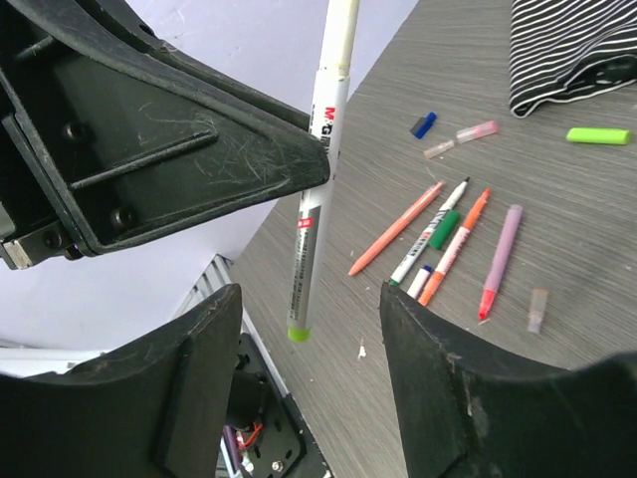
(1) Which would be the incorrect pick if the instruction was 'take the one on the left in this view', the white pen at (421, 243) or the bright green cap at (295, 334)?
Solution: The white pen
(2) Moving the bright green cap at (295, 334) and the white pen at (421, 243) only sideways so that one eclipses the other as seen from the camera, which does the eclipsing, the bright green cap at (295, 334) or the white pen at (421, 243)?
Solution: The bright green cap
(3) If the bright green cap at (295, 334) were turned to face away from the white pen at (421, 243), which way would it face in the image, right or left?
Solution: Left
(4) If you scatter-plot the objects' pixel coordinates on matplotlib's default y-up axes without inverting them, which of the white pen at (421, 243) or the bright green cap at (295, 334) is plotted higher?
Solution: The bright green cap
